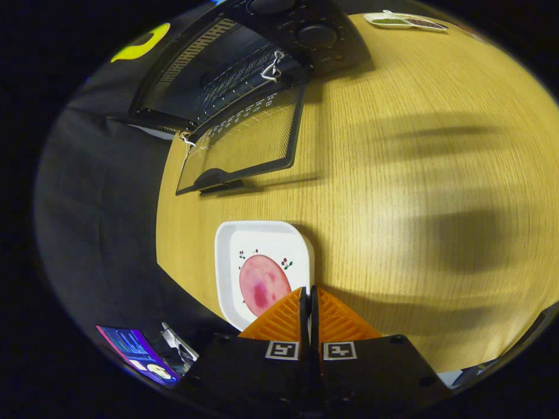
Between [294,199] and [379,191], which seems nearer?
[379,191]

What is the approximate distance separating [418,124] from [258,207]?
0.182 meters

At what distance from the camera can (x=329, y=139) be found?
0.519 feet

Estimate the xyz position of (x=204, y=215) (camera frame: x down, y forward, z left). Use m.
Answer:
(0.010, 0.305, 0.127)

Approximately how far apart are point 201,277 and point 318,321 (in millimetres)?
296

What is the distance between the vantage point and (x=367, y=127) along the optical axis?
0.441ft

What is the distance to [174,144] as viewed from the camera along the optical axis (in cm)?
57.4

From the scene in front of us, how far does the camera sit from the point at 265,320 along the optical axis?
0.307 feet

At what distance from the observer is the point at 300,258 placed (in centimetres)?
15.9

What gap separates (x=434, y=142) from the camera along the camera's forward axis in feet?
0.317

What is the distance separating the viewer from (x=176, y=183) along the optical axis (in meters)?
0.459

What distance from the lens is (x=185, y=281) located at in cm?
39.3

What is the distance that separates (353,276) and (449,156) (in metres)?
0.131

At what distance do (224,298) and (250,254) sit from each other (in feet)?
0.272

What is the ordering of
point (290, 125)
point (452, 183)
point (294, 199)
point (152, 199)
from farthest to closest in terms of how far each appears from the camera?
point (152, 199) > point (294, 199) > point (290, 125) > point (452, 183)

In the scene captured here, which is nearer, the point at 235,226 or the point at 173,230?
the point at 235,226

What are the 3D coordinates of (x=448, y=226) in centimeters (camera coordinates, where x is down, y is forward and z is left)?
(1.2, 8.9, -11.0)
